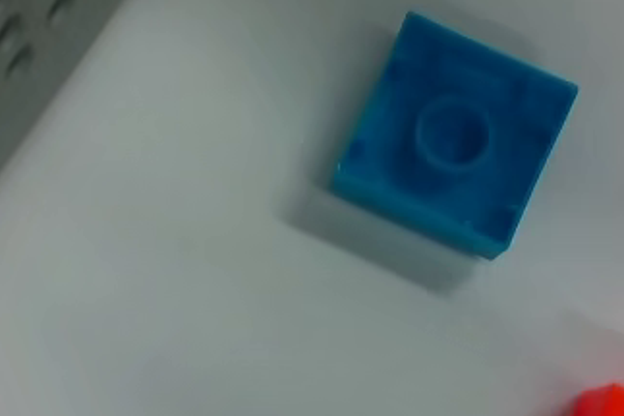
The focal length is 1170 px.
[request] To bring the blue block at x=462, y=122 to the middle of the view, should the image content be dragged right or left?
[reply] Left.
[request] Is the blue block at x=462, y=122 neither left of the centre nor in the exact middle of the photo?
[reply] Yes.
